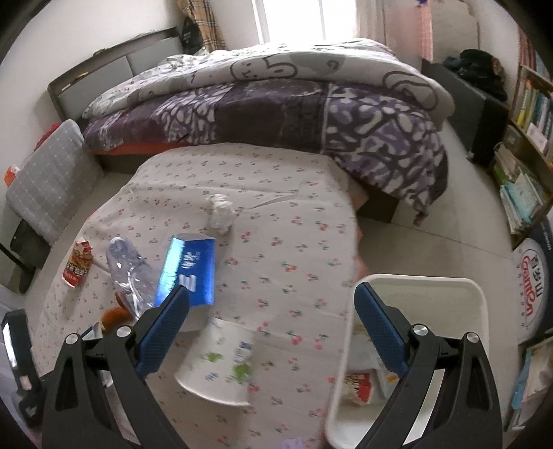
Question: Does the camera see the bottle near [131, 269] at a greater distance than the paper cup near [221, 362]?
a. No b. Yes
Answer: b.

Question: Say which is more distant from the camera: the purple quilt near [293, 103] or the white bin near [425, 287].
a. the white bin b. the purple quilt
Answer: b.

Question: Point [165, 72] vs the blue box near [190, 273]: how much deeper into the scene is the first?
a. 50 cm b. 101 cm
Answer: b.

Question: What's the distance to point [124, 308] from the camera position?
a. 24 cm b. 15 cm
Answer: a.

